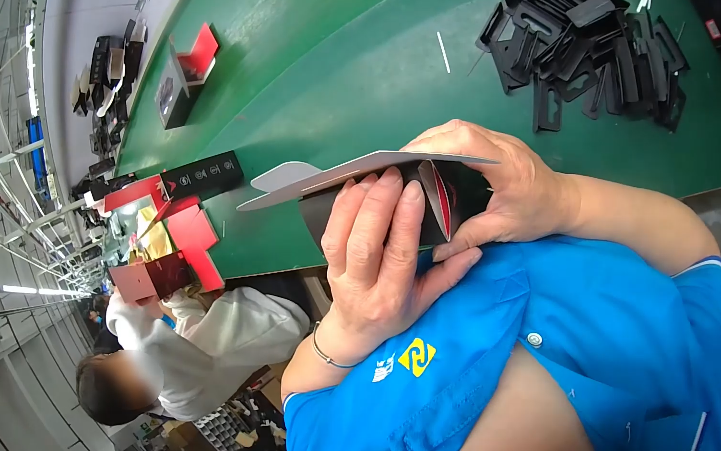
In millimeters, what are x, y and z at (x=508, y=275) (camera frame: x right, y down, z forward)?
(111, 36, 196)

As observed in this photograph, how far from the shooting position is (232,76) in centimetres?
45.4

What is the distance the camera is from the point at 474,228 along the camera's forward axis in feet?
0.592

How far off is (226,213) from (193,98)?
0.934 ft

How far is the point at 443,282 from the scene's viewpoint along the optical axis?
18.9 cm

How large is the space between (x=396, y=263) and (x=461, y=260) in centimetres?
5.0

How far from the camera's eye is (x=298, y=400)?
0.272m

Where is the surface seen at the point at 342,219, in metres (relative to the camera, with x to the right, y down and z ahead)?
(-0.010, -0.003, 0.164)

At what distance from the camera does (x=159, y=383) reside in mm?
417

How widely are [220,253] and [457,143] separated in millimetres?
666

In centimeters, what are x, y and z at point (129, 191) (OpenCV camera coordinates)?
(-36.3, -6.0, 35.7)

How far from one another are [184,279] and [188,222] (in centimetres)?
20.2

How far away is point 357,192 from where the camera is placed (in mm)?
164

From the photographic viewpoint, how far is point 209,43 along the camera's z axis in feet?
1.438

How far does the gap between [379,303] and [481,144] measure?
0.356 feet

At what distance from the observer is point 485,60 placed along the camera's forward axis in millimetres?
243

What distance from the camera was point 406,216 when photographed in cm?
15.6

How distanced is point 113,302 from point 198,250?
0.965ft
